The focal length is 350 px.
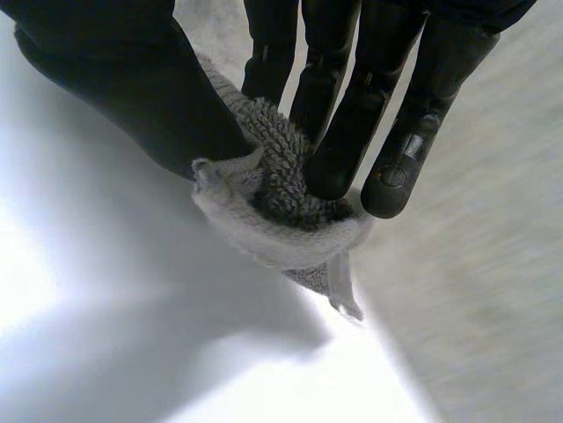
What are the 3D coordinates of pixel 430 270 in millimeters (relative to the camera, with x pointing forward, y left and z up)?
(544, -240, -97)

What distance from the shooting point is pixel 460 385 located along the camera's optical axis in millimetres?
519

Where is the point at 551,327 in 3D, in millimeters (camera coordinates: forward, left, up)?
(469, -372, -162)

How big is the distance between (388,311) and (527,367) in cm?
19.8

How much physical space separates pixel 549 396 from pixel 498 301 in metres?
0.133

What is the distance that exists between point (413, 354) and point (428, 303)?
0.088m

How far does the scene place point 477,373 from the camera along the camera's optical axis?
510mm

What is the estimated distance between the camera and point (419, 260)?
55.3cm

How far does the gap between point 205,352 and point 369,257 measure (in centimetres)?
33.9

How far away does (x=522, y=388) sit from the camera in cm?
48.3

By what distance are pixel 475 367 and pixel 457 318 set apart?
0.241 feet

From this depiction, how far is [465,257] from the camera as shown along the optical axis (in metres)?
0.518

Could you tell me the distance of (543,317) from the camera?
47.3 cm

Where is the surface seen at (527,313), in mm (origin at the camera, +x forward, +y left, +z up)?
(481, -349, -147)

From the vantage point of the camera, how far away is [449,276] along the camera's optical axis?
53.0cm

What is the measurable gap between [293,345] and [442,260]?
271 mm

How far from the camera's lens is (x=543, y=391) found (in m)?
0.472

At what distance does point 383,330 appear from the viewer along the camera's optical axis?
57.7cm
